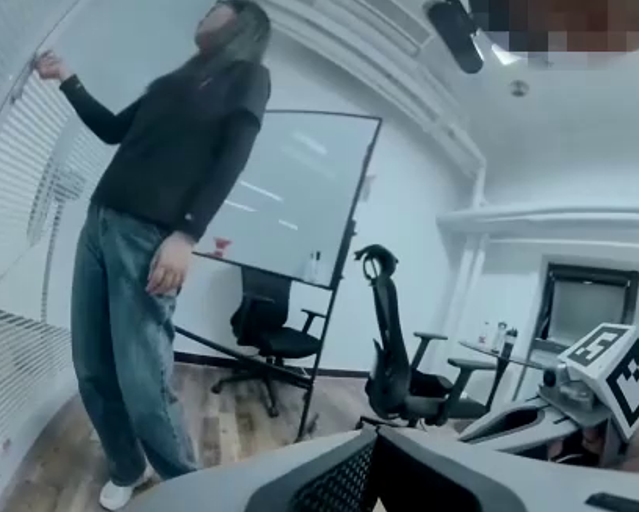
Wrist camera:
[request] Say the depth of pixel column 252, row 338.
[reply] It's about 1348 millimeters away.
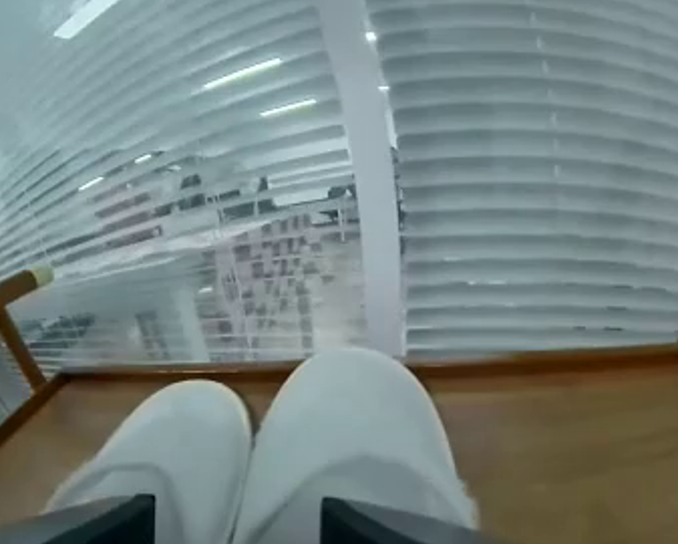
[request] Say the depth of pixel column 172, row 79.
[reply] It's about 288 millimeters away.
